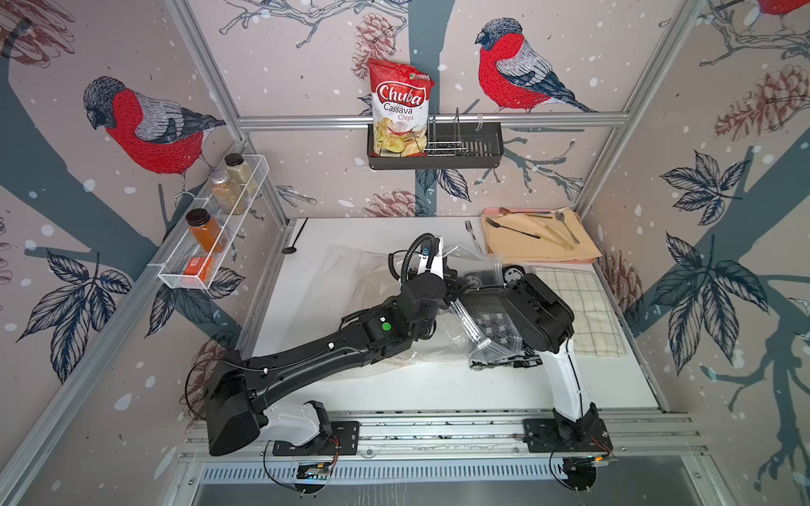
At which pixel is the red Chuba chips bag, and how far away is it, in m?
(400, 94), 0.797 m
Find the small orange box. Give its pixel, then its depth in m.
(195, 266), 0.682 m
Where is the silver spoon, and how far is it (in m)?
(559, 215), 1.219 m
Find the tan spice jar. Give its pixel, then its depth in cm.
(227, 193), 76.2 cm
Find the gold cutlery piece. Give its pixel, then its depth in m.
(562, 241), 1.151 m
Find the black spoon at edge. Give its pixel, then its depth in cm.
(291, 250), 114.2 cm
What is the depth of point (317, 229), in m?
1.228
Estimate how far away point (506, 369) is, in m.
0.847
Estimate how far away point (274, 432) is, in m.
0.530
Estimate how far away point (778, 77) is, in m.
0.572
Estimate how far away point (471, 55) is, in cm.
85.3
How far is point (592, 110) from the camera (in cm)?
97.0
